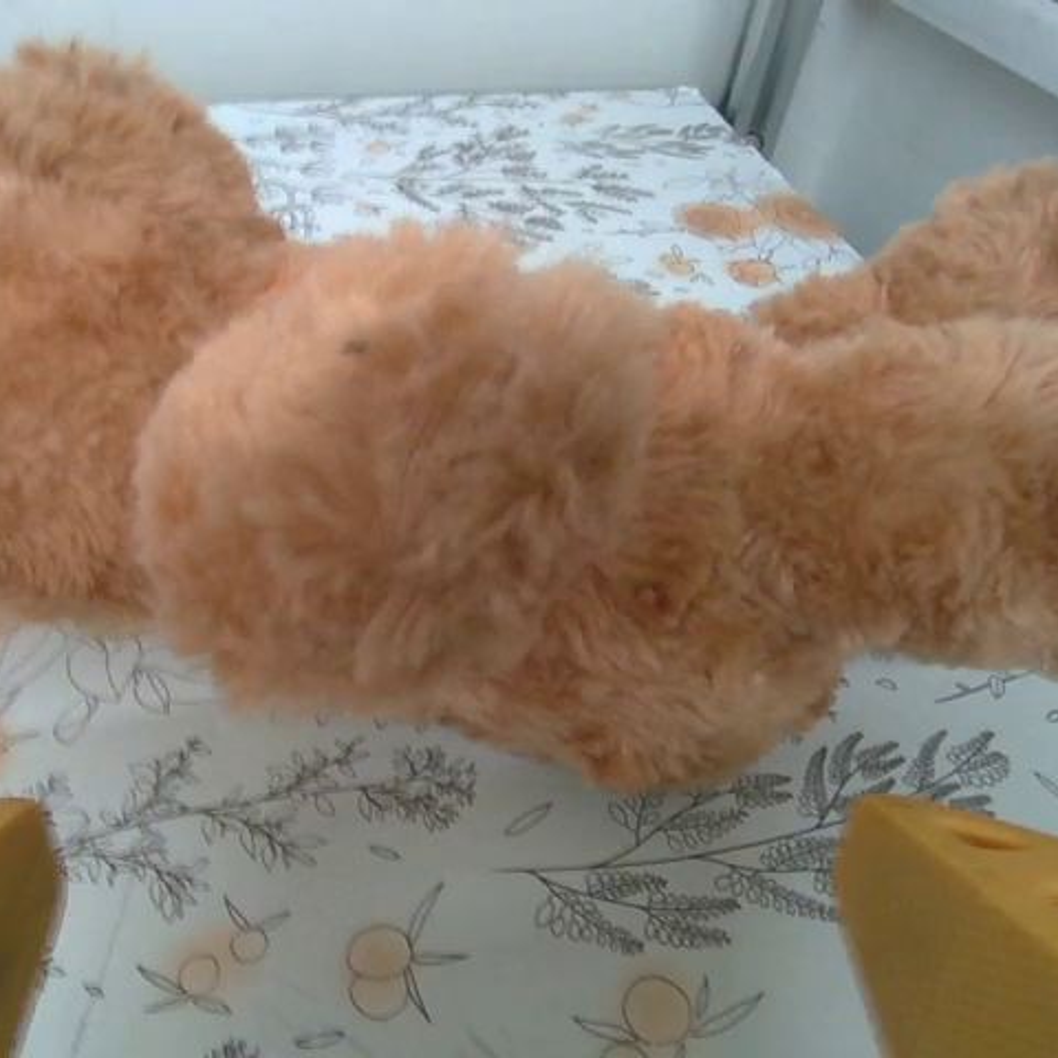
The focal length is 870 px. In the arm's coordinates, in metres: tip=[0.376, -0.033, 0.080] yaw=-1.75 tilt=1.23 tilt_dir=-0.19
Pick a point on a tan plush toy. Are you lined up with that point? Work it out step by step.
Tan plush toy: pixel (580, 523)
Where the gripper would land if it went straight down: (448, 843)
Offset right in the picture ≈ 0.009 m
Offset up in the picture ≈ 0.010 m
Picture right, in the arm's axes = (cos(yaw), sin(yaw)) = (cos(-1.75), sin(-1.75)) = (-0.178, -0.984)
Picture up, in the arm's axes = (-sin(yaw), cos(yaw)) = (0.984, -0.178)
Move = offset right · picture right + offset up · picture up = 0.009 · (-0.178, -0.984) + 0.010 · (0.984, -0.178) = (0.008, -0.011) m
Target = tip + move = (0.376, -0.033) + (0.008, -0.011) = (0.384, -0.044) m
Distance to move = √(0.008² + (-0.011)²) = 0.014 m
Lined up (within 0.02 m)? 0.014 < 0.02, so yes
